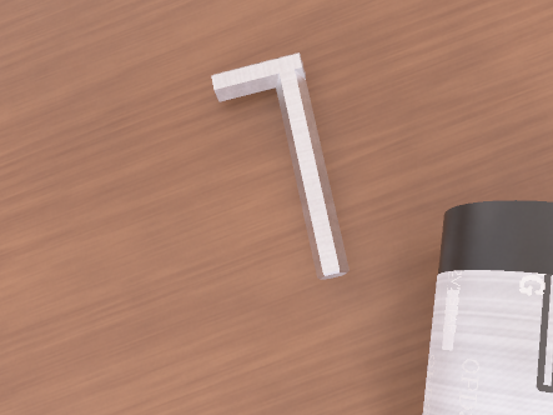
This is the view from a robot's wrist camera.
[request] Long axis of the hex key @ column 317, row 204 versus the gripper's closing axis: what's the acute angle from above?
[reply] around 78°
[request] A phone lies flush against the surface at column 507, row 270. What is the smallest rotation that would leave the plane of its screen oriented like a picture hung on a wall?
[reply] around 64°
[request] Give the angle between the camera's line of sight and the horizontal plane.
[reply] around 73°
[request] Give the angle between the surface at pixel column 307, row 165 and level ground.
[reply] around 0°
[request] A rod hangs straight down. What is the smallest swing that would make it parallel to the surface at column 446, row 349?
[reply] around 30°
